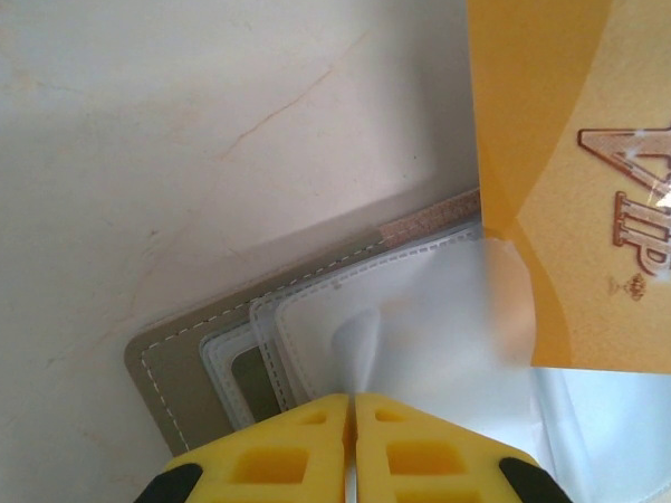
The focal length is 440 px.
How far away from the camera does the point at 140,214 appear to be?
0.278ft

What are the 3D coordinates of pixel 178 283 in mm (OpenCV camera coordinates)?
(-32, 6, 88)

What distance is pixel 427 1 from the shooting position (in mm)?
94

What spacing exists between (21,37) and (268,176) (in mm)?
48

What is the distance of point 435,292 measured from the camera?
9.1cm

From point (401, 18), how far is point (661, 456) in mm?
134

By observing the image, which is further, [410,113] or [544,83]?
[410,113]

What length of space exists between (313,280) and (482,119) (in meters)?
0.044

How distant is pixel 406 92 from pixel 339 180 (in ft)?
0.081

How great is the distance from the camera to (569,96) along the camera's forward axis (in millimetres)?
72

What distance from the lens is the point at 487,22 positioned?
7.2 centimetres

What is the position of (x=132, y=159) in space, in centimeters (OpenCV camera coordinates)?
(-3.8, -1.7, 8.3)

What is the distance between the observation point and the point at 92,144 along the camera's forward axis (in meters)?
0.081

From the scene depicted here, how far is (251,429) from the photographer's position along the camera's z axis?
7.4 centimetres

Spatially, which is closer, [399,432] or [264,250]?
[399,432]

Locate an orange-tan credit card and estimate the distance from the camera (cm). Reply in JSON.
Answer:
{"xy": [590, 174], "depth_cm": 7.6}

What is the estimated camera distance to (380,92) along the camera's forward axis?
0.094 metres
